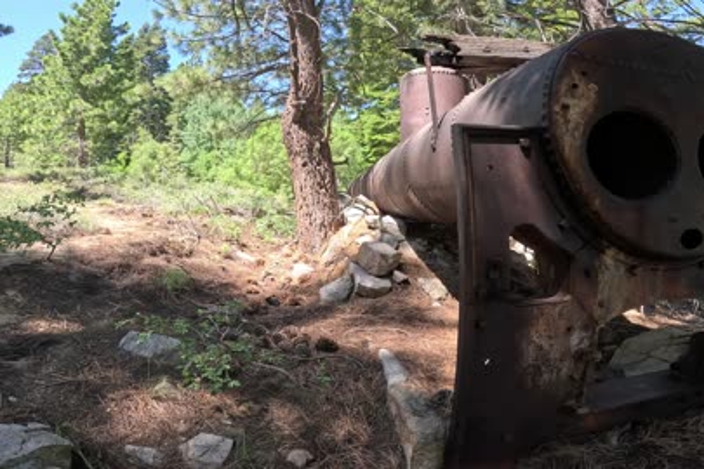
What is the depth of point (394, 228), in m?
5.990
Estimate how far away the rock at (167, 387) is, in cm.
333.4
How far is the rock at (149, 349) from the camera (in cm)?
383.5
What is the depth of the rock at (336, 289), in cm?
527.7
